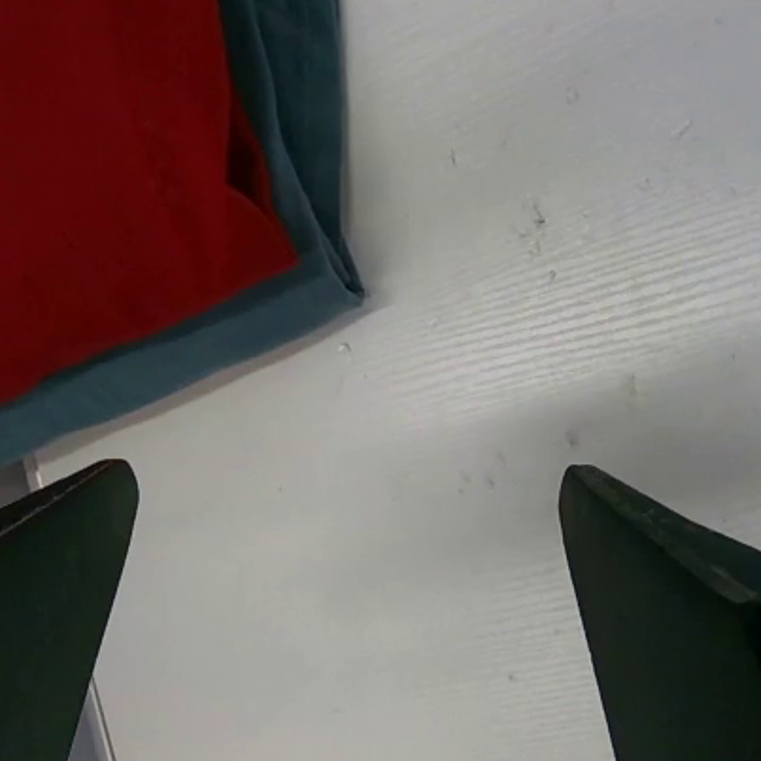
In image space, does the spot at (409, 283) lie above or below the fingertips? Above.
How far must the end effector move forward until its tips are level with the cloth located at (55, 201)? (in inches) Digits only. 5.3
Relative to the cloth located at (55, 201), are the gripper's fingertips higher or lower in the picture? Lower.
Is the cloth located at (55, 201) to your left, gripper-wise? Yes.
